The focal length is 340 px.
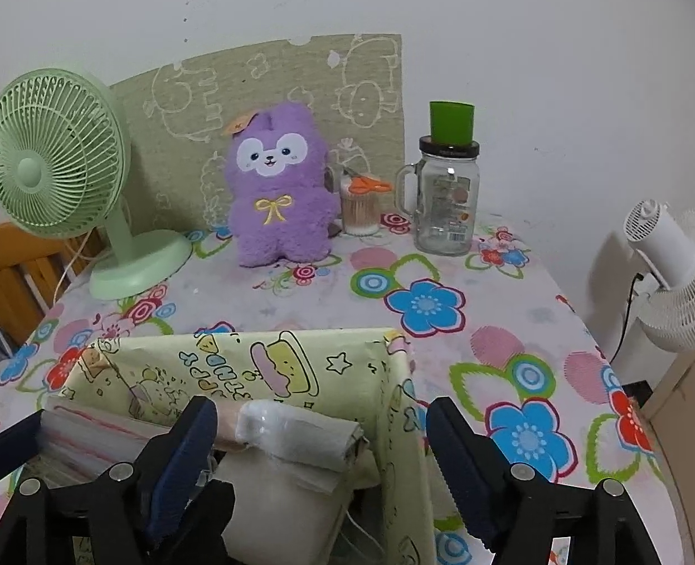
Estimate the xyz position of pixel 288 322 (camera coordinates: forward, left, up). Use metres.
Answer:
(0.332, 0.058, -0.039)

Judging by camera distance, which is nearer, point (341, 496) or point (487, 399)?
point (341, 496)

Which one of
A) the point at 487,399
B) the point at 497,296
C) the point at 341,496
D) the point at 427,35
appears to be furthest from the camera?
the point at 427,35

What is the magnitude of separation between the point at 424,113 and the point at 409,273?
0.248m

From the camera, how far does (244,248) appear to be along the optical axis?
40.6cm

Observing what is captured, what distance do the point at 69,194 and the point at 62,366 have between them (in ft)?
0.633

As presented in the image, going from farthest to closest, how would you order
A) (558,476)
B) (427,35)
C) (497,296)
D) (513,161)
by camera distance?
(513,161)
(427,35)
(497,296)
(558,476)

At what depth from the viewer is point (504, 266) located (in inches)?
15.60

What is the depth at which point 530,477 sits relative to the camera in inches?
2.61

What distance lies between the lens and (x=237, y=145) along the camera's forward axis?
0.404 meters

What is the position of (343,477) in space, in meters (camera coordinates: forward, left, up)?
(0.140, 0.001, -0.089)

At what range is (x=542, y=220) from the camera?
0.547 m

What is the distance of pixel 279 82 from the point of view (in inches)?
16.46

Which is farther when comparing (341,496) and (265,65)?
(265,65)

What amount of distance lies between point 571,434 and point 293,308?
285mm

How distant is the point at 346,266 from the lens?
0.406 m

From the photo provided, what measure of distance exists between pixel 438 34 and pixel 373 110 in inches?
6.12

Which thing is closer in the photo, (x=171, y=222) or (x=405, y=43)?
(x=405, y=43)

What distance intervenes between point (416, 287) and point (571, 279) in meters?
0.475

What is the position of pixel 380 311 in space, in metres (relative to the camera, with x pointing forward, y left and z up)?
(0.336, -0.032, -0.028)

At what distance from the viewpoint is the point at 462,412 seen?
0.235 meters

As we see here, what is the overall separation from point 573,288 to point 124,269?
829 mm

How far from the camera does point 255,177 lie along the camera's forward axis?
1.276ft
